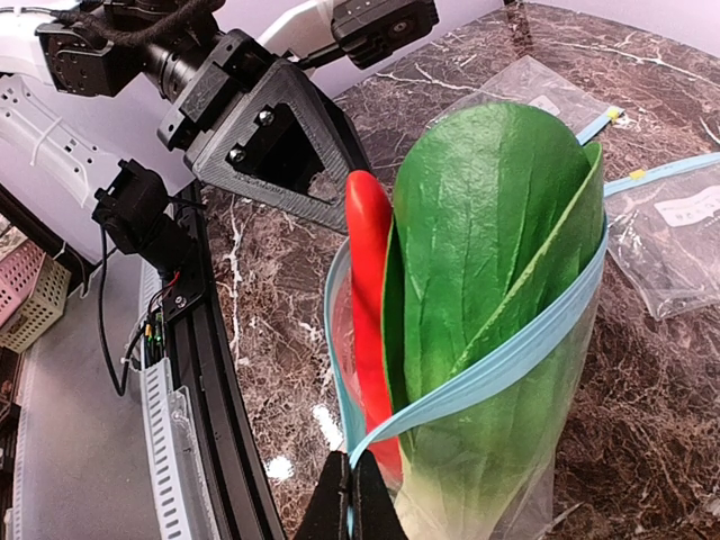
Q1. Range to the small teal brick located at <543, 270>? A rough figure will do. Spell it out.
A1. Not in frame

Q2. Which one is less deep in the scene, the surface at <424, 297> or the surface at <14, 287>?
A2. The surface at <424, 297>

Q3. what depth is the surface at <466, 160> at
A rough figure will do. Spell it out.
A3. Four inches

